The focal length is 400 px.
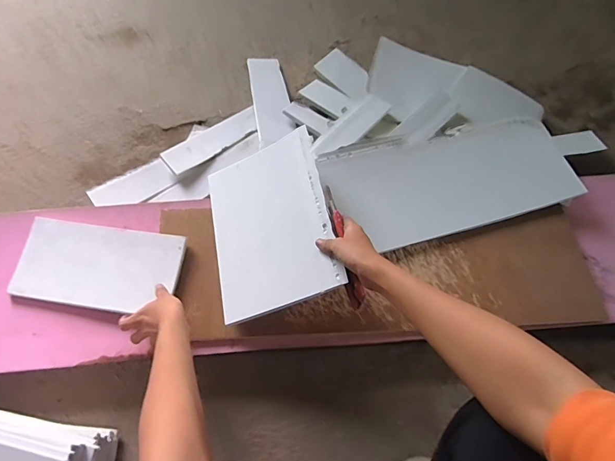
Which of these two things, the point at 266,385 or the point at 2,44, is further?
the point at 2,44

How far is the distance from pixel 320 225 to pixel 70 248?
41.3cm

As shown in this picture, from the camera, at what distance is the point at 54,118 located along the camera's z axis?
81.6 centimetres

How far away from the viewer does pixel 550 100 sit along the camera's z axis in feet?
3.03

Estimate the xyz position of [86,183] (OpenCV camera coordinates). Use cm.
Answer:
(-43.8, -9.3, 76.0)

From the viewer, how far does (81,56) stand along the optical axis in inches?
35.49

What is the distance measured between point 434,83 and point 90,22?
821 millimetres

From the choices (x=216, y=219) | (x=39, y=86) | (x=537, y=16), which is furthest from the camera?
(x=537, y=16)

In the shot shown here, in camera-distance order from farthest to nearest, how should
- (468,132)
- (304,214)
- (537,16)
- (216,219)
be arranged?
(537,16) → (468,132) → (216,219) → (304,214)

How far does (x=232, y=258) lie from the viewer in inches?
24.51

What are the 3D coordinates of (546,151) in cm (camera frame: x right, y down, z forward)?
(42.2, -14.0, 74.2)

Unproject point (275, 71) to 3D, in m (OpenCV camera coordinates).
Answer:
(-0.073, -0.351, 0.881)

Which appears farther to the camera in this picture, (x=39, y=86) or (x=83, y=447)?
(x=39, y=86)

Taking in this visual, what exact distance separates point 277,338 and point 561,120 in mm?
806

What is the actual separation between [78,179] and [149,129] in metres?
0.17

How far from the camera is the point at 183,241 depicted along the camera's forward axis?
63.3 cm

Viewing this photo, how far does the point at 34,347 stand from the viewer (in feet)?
1.91

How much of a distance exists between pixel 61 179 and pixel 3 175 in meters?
0.12

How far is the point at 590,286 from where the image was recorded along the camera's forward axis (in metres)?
0.69

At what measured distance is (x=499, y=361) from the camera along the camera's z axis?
33.7cm

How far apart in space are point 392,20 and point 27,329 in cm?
100.6
